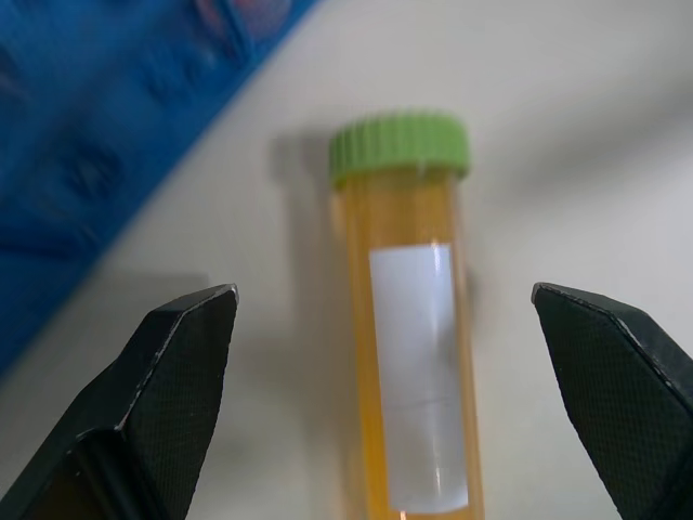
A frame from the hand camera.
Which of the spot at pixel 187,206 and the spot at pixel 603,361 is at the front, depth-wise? the spot at pixel 603,361
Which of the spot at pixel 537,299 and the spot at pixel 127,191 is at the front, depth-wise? the spot at pixel 537,299
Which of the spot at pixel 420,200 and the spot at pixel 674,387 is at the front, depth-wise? the spot at pixel 674,387
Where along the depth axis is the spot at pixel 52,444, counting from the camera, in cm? about 5.5 cm
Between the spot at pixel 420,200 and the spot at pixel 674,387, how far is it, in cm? about 6.2 cm
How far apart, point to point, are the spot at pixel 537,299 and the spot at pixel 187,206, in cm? about 9.7 cm
